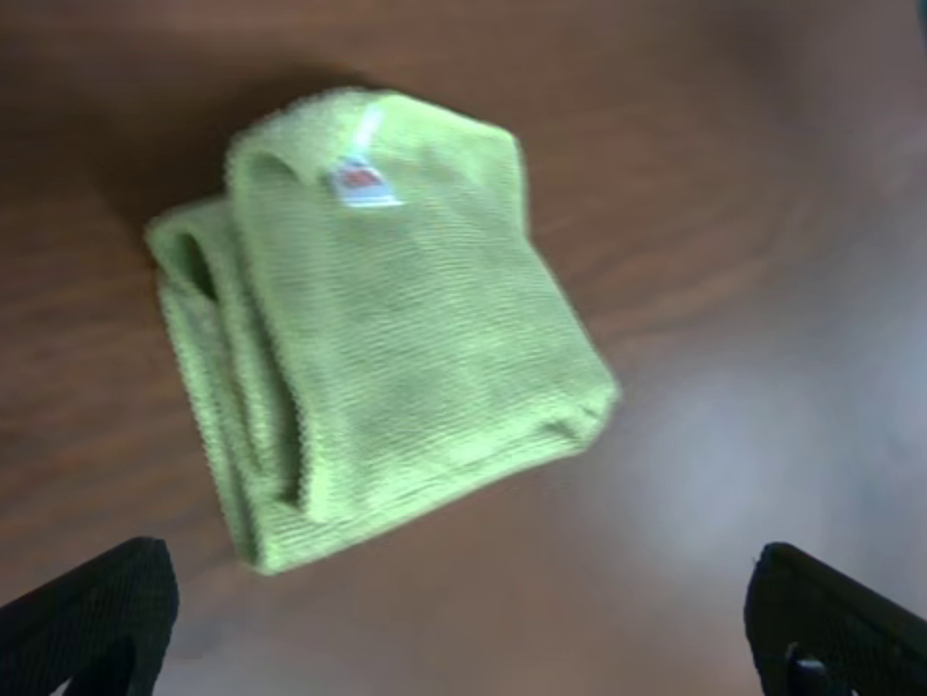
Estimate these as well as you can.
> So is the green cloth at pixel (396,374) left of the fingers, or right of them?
left
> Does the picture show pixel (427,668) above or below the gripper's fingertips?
below
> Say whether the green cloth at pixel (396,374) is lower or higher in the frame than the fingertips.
higher
